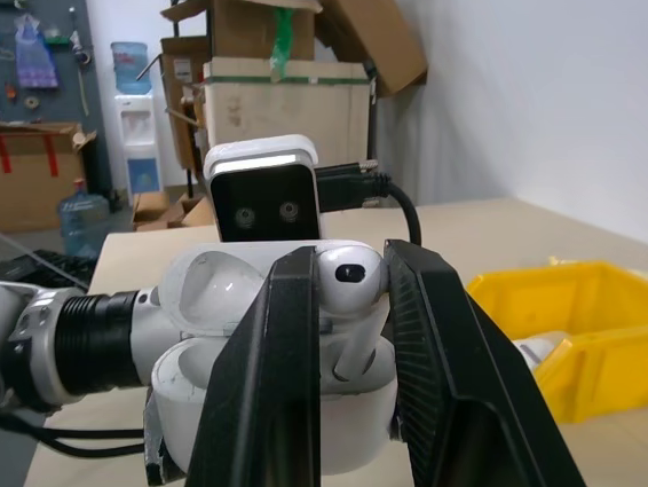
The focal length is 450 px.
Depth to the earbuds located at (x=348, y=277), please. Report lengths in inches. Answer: 3.8
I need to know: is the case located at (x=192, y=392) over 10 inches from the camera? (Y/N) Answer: N
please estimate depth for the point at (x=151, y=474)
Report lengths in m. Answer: 0.128
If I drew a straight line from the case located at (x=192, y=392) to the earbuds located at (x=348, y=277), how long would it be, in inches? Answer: 1.9
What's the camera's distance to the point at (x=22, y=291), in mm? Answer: 250
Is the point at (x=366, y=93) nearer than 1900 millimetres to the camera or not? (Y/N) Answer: Y
